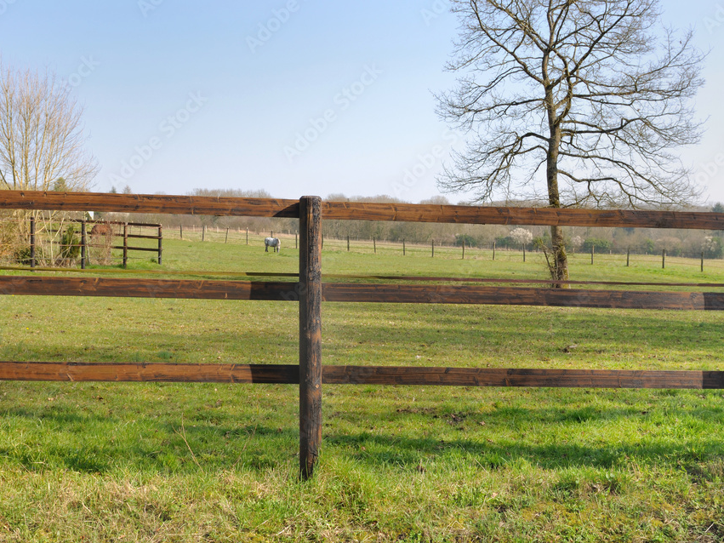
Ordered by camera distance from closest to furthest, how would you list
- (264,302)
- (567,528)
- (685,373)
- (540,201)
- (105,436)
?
(567,528), (685,373), (105,436), (264,302), (540,201)

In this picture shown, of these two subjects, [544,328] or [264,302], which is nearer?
[544,328]

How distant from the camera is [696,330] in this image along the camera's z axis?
12692 mm

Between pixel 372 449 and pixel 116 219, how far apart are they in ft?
89.3

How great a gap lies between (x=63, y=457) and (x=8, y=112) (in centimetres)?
2800

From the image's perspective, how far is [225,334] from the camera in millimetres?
10843

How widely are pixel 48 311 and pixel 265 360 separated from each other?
8.12 meters

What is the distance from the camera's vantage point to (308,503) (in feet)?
9.83

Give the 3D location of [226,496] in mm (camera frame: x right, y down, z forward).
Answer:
(-785, 1309, 3064)

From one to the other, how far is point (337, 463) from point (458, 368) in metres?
0.99

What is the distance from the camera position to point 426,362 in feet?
26.3

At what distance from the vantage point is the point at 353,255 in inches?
1689

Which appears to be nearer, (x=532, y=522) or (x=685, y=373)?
(x=532, y=522)

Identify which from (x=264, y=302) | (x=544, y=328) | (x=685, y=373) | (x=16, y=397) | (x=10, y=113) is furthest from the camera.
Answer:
(x=10, y=113)

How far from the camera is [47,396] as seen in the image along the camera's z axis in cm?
591

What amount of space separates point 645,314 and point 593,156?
28.7 feet

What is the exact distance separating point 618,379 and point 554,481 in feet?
2.63

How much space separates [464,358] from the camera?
28.0ft

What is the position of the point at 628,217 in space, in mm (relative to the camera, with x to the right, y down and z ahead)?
(1828, -370, 3508)

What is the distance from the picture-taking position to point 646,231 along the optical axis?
43.7 meters

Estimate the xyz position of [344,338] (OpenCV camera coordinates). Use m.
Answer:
(-0.36, 1.36, 10.59)

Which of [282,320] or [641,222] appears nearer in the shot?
[641,222]

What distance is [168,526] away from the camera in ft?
9.19
